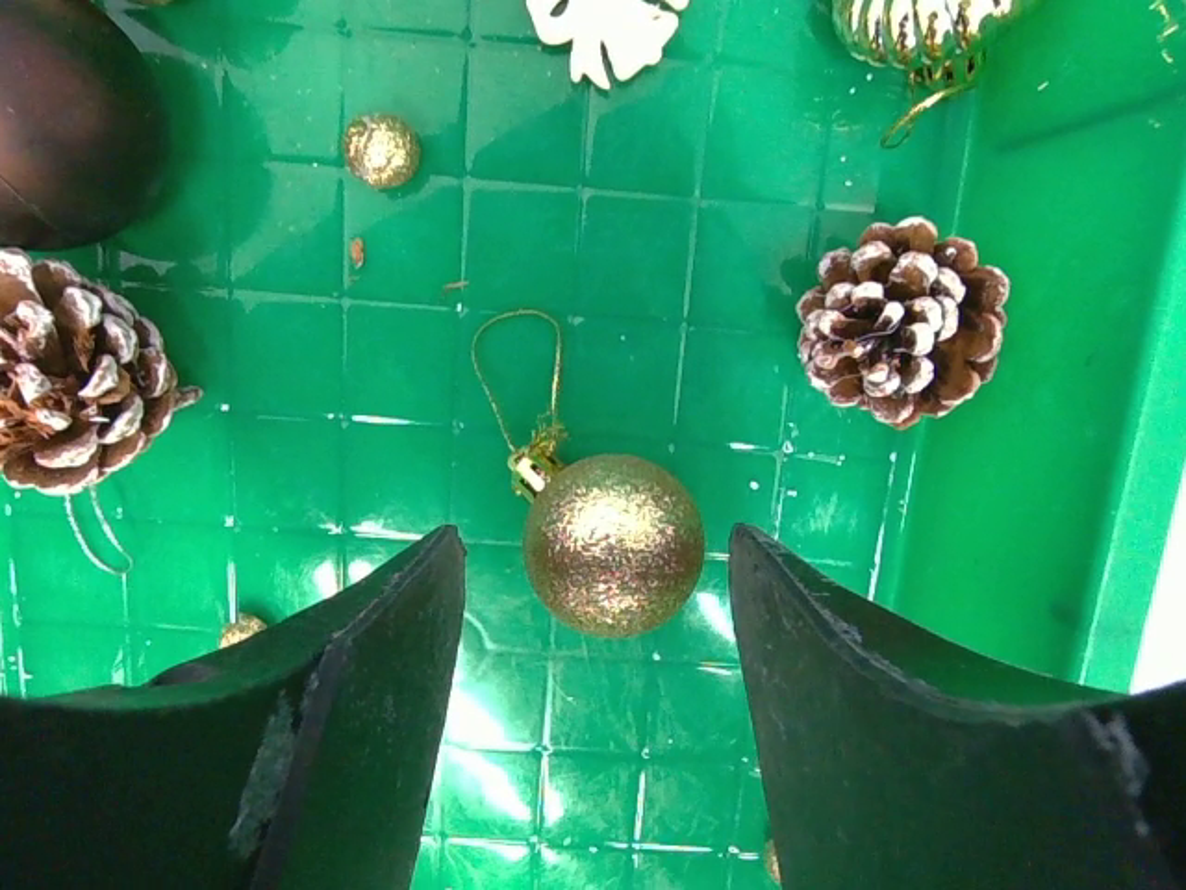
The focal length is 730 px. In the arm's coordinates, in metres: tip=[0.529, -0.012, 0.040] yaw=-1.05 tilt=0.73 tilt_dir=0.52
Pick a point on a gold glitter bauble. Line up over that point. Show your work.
Gold glitter bauble: at (616, 533)
Spot straight below the gripper: (591, 547)
Error right in the image ≈ 0.005 m
Error up in the image ≈ 0.005 m
Image right, in the arm's axes = (cos(yaw), sin(yaw)) = (cos(-1.05), sin(-1.05)) = (0.498, -0.867)
Image up, in the arm's axes = (-sin(yaw), cos(yaw)) = (0.867, 0.498)
Move = error right × image right + error up × image up = 0.005 × (0.498, -0.867) + 0.005 × (0.867, 0.498) = (0.007, -0.002) m
New position = tip + move = (0.529, -0.012) + (0.007, -0.002) = (0.536, -0.014) m
Length of the move = √(0.007² + (-0.002)²) = 0.007 m
Lined up to begin with (within 0.02 m)? 0.007 < 0.02, so yes
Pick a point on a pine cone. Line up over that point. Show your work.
Pine cone: at (88, 379)
Spot straight below the gripper: (591, 547)
Error right in the image ≈ -0.090 m
Error up in the image ≈ 0.036 m
Image right, in the arm's axes = (cos(yaw), sin(yaw)) = (cos(-1.05), sin(-1.05)) = (0.498, -0.867)
Image up, in the arm's axes = (-sin(yaw), cos(yaw)) = (0.867, 0.498)
Move = error right × image right + error up × image up = -0.090 × (0.498, -0.867) + 0.036 × (0.867, 0.498) = (-0.014, 0.096) m
New position = tip + move = (0.529, -0.012) + (-0.014, 0.096) = (0.515, 0.084) m
Length of the move = √((-0.014)² + 0.096²) = 0.097 m
Lined up to begin with (within 0.02 m)? 0.097 ≥ 0.02, so no
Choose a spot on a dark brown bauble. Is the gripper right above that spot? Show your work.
Dark brown bauble: at (84, 125)
Spot straight below the gripper: (591, 547)
Error right in the image ≈ -0.084 m
Error up in the image ≈ 0.078 m
Image right, in the arm's axes = (cos(yaw), sin(yaw)) = (cos(-1.05), sin(-1.05)) = (0.498, -0.867)
Image up, in the arm's axes = (-sin(yaw), cos(yaw)) = (0.867, 0.498)
Move = error right × image right + error up × image up = -0.084 × (0.498, -0.867) + 0.078 × (0.867, 0.498) = (0.026, 0.112) m
New position = tip + move = (0.529, -0.012) + (0.026, 0.112) = (0.555, 0.100) m
Length of the move = √(0.026² + 0.112²) = 0.115 m
Lined up (within 0.02 m)? 0.115 ≥ 0.02, so no
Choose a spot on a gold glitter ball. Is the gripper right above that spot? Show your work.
Gold glitter ball: at (380, 143)
Spot straight below the gripper: (591, 547)
Error right in the image ≈ -0.041 m
Error up in the image ≈ 0.081 m
Image right, in the arm's axes = (cos(yaw), sin(yaw)) = (cos(-1.05), sin(-1.05)) = (0.498, -0.867)
Image up, in the arm's axes = (-sin(yaw), cos(yaw)) = (0.867, 0.498)
Move = error right × image right + error up × image up = -0.041 × (0.498, -0.867) + 0.081 × (0.867, 0.498) = (0.050, 0.076) m
New position = tip + move = (0.529, -0.012) + (0.050, 0.076) = (0.579, 0.064) m
Length of the move = √(0.050² + 0.076²) = 0.091 m
Lined up (within 0.02 m)? 0.091 ≥ 0.02, so no
